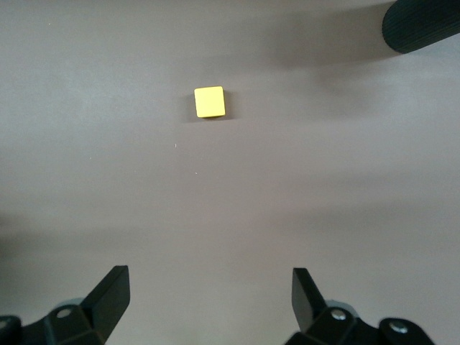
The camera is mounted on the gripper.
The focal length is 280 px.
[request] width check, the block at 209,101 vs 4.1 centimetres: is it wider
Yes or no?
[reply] Yes.
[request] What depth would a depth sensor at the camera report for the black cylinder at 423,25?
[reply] Close to 40.5 centimetres.
